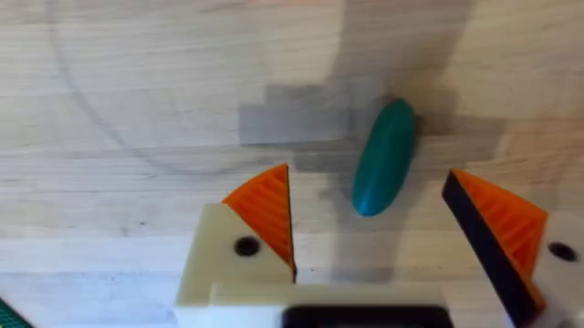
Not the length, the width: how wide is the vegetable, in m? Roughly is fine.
0.03

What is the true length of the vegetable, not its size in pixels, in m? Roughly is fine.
0.09

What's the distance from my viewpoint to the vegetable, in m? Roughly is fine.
0.21

